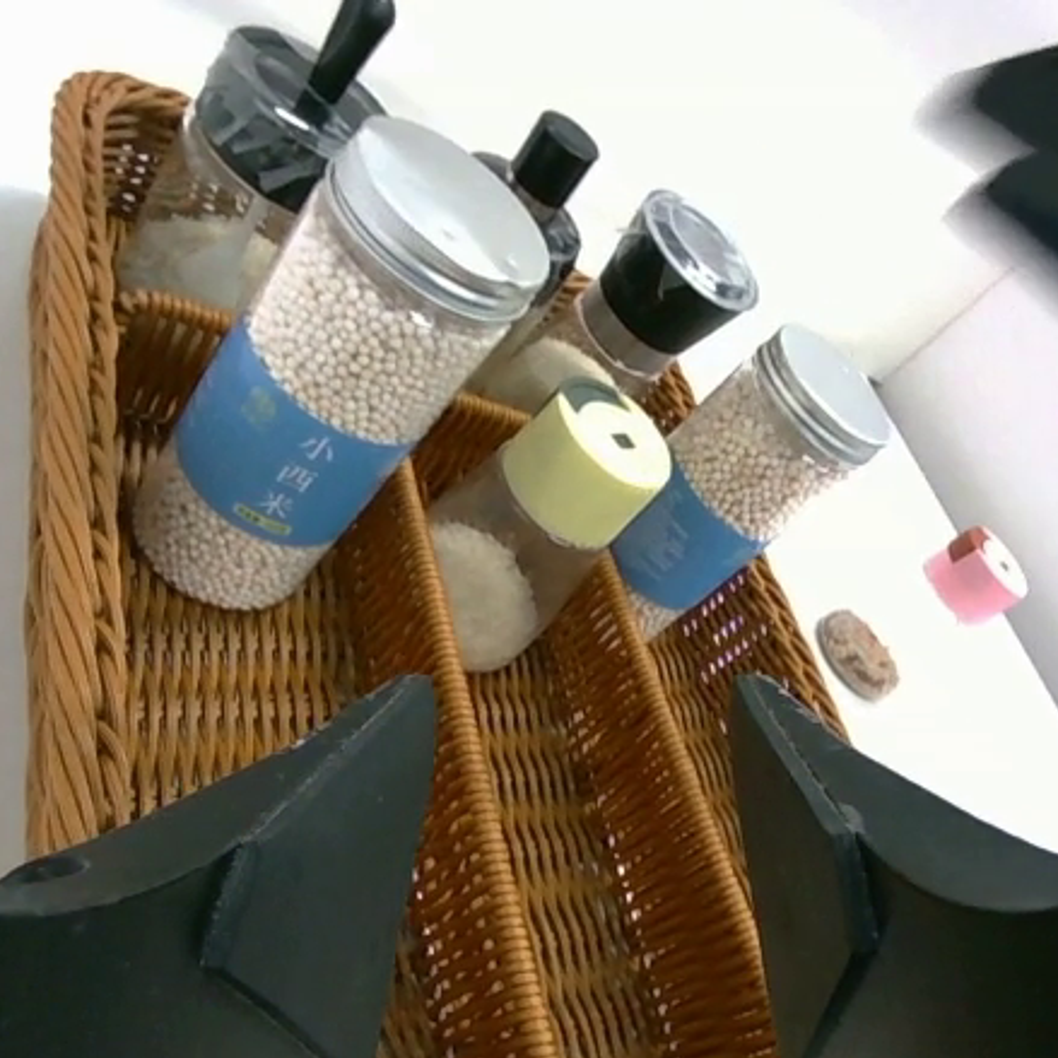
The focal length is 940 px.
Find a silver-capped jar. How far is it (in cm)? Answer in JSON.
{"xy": [410, 263], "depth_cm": 21.6}
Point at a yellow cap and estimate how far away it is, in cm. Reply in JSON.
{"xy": [586, 463], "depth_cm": 28.9}
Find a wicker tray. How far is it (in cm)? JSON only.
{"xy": [574, 1011], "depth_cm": 29.8}
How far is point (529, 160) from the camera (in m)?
0.33
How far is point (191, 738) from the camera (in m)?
0.27
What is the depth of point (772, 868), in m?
0.12
